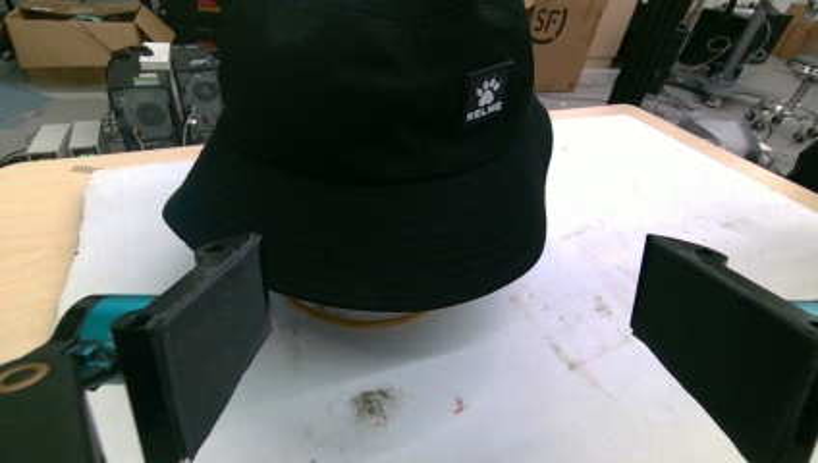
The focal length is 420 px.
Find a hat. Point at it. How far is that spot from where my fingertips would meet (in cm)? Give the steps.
Where the fingertips would meet: pixel (445, 259), depth: about 11.4 cm
Hat: pixel (373, 159), depth: about 21.3 cm
Ahead = object depth - fingertip depth = 21.3 - 11.4 = 9.9 cm
Right of the fingertips: about -2.8 cm
Down from the fingertips: about -4.4 cm
Distance = sqrt(ahead^2 + right^2 + down^2) = sqrt(9.9^2 + (-2.8)^2 + (-4.4)^2) = 11.2 cm
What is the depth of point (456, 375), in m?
0.286
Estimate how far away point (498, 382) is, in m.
0.284
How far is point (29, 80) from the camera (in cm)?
208.8
